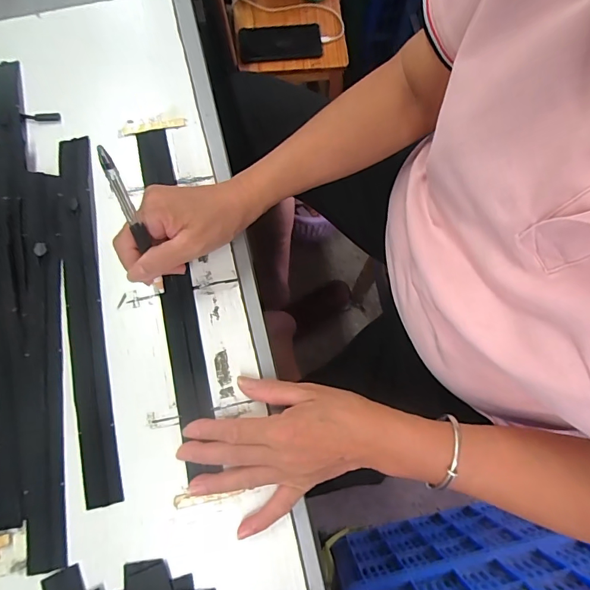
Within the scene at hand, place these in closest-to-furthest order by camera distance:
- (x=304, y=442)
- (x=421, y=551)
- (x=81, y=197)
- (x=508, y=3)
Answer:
(x=508, y=3) → (x=304, y=442) → (x=81, y=197) → (x=421, y=551)

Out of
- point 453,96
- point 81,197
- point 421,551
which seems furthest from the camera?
point 421,551

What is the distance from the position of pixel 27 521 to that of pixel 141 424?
4.50 inches

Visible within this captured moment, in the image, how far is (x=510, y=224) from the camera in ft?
0.79

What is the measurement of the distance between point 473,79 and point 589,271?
5.07 inches

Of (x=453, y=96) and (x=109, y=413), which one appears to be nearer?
(x=453, y=96)

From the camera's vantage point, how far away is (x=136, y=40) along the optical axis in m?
0.45

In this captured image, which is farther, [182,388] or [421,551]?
[421,551]

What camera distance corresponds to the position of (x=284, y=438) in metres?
0.32

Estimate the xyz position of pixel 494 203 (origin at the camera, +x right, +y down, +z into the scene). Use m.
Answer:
(0.121, -0.056, 0.248)

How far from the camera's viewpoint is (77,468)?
35.3cm

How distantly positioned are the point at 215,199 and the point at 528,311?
25.0 centimetres

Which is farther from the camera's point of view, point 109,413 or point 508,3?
point 109,413

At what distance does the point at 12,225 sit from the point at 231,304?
0.723ft

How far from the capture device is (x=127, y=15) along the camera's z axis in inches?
18.01

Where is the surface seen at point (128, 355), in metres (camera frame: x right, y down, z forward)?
(-0.152, 0.055, 0.375)

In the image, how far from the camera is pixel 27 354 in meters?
0.37

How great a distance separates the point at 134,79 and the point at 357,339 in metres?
0.41

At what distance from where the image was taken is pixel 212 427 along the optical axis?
34.8 cm

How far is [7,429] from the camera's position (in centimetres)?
35.5

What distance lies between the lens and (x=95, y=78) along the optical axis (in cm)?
44.4

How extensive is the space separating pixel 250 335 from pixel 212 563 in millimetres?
193

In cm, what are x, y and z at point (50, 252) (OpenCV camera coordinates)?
(-23.3, -4.0, 39.0)
